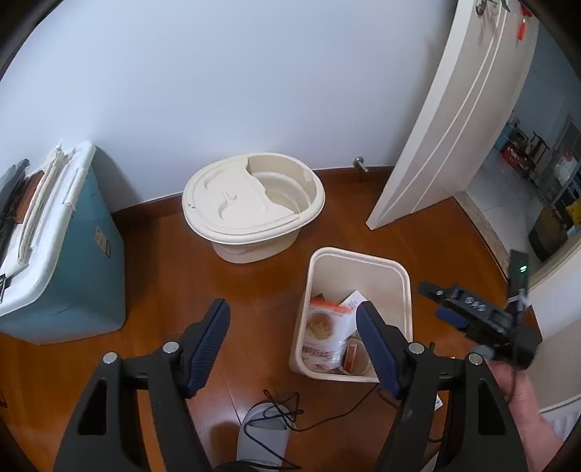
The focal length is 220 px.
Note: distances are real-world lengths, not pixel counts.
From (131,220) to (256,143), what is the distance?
0.529 meters

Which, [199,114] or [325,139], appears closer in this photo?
[199,114]

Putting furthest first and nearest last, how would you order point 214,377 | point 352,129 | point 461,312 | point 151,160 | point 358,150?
point 358,150
point 352,129
point 151,160
point 214,377
point 461,312

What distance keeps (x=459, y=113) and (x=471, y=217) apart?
832 mm

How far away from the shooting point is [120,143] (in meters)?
0.449

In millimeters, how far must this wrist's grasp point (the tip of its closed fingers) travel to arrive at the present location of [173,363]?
76

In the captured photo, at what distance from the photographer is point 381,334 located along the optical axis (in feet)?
0.288

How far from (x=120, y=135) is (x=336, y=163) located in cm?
78.1

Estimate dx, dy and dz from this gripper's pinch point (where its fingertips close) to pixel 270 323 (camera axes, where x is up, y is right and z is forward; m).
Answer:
(-0.175, -0.049, 0.443)

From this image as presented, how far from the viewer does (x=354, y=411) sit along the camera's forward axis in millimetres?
448

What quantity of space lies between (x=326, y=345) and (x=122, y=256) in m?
0.681

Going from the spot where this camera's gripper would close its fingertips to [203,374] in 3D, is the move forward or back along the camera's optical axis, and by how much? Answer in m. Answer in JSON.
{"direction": "back", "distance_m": 0.055}

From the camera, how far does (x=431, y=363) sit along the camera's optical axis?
6.3 cm

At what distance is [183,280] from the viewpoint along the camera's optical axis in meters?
0.609

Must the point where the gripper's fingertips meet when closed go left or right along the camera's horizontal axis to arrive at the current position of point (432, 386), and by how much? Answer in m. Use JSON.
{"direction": "right", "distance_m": 0.049}

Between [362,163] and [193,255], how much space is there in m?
0.767

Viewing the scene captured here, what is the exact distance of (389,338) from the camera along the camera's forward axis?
8.4 centimetres

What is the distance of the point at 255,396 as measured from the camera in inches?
17.96

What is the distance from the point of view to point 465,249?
830 mm

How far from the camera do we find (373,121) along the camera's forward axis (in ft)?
2.342

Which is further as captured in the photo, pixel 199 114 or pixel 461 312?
pixel 199 114

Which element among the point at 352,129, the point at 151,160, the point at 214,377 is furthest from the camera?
the point at 352,129

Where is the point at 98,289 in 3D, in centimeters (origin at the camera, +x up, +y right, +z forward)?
(-10.8, -46.1, 38.8)

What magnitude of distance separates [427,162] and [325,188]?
43.8cm

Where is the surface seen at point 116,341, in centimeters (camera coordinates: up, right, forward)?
(-28.1, -50.1, 46.1)

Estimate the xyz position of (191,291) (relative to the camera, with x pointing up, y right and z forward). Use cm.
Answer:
(-13.2, -27.9, 59.4)

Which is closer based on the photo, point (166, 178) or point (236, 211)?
point (236, 211)
